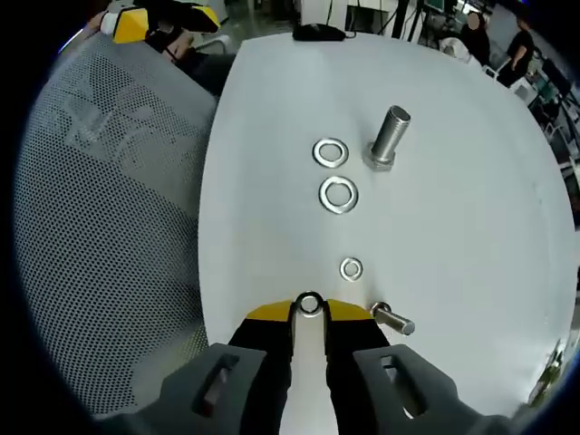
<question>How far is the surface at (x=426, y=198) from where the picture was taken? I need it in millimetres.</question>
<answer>Approximately 166 mm</answer>
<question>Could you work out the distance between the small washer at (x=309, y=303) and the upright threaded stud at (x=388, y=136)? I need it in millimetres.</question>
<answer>Approximately 145 mm</answer>
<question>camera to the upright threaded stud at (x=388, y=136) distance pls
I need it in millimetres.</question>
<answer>Approximately 137 mm</answer>
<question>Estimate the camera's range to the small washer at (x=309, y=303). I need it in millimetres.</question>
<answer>Approximately 128 mm</answer>
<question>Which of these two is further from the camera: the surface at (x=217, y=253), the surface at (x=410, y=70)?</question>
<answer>The surface at (x=410, y=70)</answer>
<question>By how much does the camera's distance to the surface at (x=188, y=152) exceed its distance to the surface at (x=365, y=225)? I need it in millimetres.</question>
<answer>Approximately 36 mm</answer>
